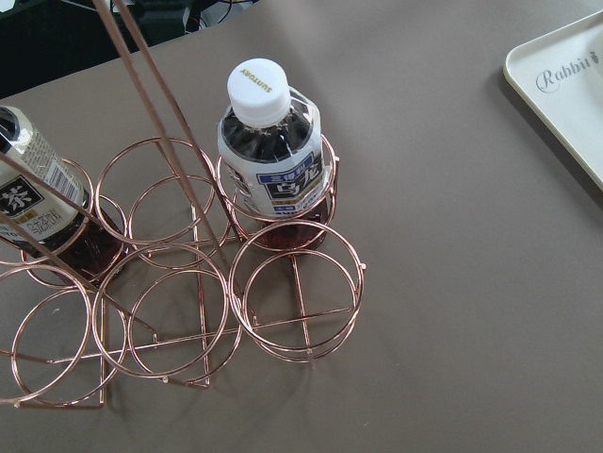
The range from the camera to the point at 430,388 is 35.9cm.
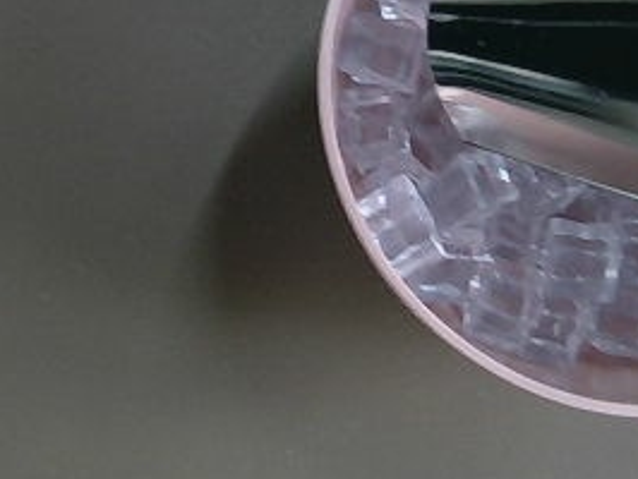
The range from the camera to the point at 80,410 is 40.5cm.
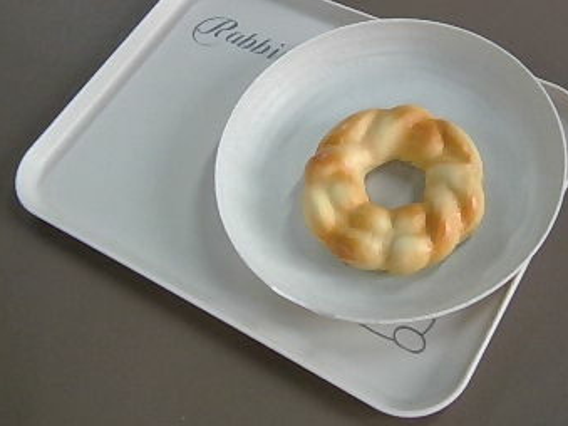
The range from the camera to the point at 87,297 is 46.3cm.
